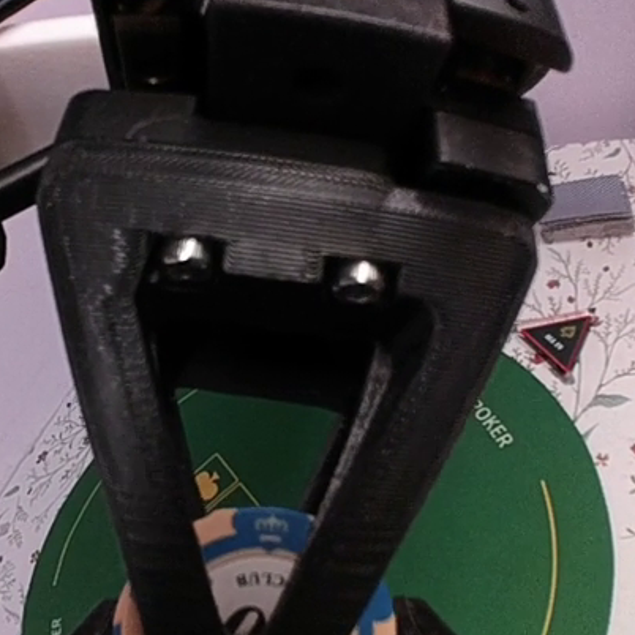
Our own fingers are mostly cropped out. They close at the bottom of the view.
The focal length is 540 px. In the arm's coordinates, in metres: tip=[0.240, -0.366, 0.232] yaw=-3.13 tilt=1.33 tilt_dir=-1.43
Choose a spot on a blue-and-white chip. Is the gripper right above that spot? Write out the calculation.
Blue-and-white chip: at (251, 547)
Where the gripper would land: (261, 624)
Error right in the image: about 0.014 m
Error up in the image: about -0.001 m
Image right, in the arm's axes = (cos(yaw), sin(yaw)) = (cos(-3.13), sin(-3.13)) = (-1.000, -0.012)
Image up, in the arm's axes = (-sin(yaw), cos(yaw)) = (0.012, -1.000)
Move = error right * image right + error up * image up = 0.014 * (-1.000, -0.012) + (-0.001) * (0.012, -1.000) = (-0.014, 0.001) m
Target = tip + move = (0.240, -0.366) + (-0.014, 0.001) = (0.226, -0.365) m
Length of the move = sqrt((-0.014)^2 + 0.001^2) = 0.014 m
Lined up (within 0.02 m)? 0.014 < 0.02, so yes
